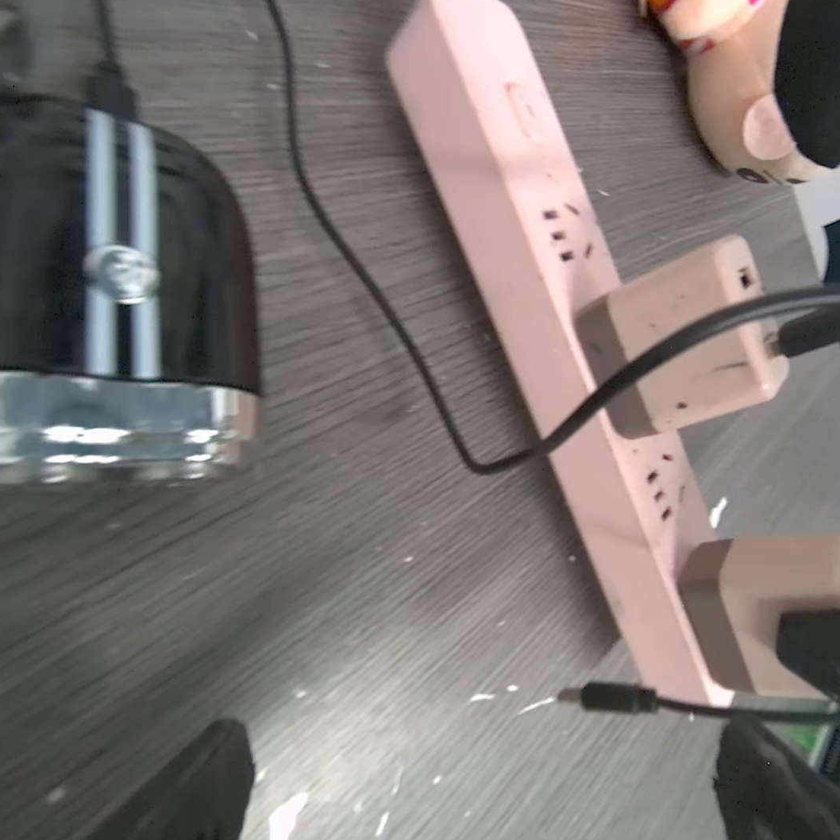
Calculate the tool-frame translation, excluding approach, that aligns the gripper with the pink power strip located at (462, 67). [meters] Shift 0.003 m to the left and 0.111 m up.
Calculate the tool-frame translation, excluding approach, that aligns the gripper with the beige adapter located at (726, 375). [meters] The sideways and vertical offset from the gripper's axis to the beige adapter located at (726, 375) is 0.069 m to the right and 0.039 m up.
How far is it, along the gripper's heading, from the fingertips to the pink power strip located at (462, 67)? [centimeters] Roughly 12.5 cm.
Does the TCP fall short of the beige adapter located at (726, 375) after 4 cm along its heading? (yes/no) yes
